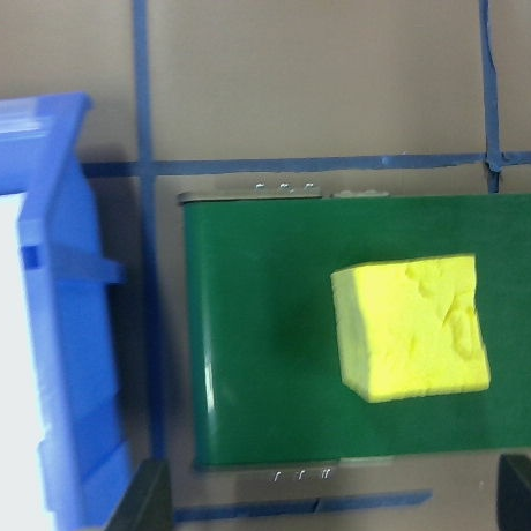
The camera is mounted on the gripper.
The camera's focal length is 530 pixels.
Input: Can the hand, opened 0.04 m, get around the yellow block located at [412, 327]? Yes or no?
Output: no
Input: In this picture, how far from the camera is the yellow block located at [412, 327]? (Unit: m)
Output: about 0.255 m
